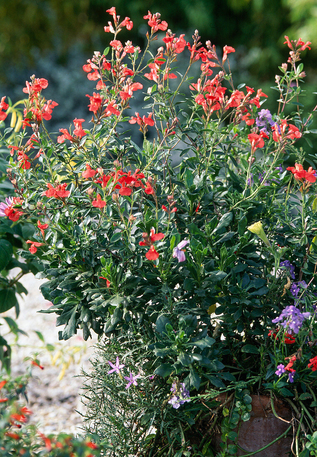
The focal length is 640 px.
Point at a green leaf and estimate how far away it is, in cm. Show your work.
Position in the image: (70, 326)
Edges: (65, 339), (76, 306)
Span in pixels = √((76 − 65)² + (339 − 306)²) = 35 px
Physical span ≈ 5.0 cm
Depth = focal length × physical span ÷ span in pixels = 640 × 5.0 ÷ 35 = 91.4 cm
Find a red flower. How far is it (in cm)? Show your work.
Position in the image: (303, 173)
Edges: (286, 168), (315, 178)
Span in pixels = √((315 − 286)² + (178 − 168)²) = 31 px
Physical span ≈ 4.2 cm
Depth = focal length × physical span ÷ span in pixels = 640 × 4.2 ÷ 31 = 86.7 cm
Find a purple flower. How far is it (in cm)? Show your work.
Position in the image: (291, 318)
Edges: (272, 320), (309, 315)
Span in pixels = √((309 − 272)² + (320 − 315)²) = 37 px
Physical span ≈ 5.0 cm
Depth = focal length × physical span ÷ span in pixels = 640 × 5.0 ÷ 37 = 86.5 cm
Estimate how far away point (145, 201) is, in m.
0.987
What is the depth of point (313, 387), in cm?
95.6
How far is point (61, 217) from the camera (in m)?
0.932
